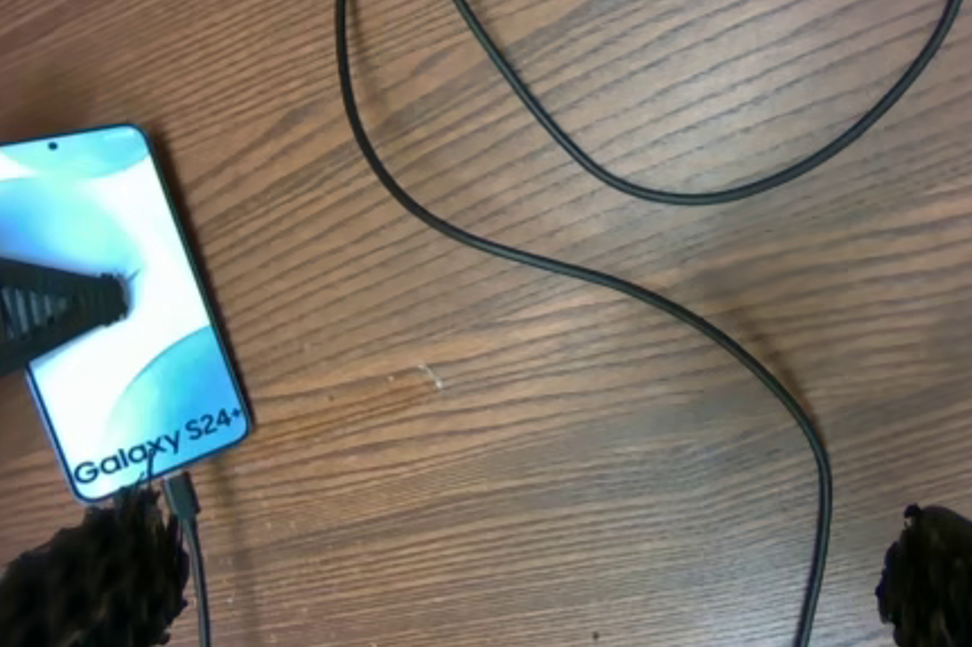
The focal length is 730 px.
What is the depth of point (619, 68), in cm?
30.2
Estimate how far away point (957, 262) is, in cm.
27.9
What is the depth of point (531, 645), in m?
0.331
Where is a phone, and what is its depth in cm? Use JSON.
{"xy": [66, 201], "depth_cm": 32.9}
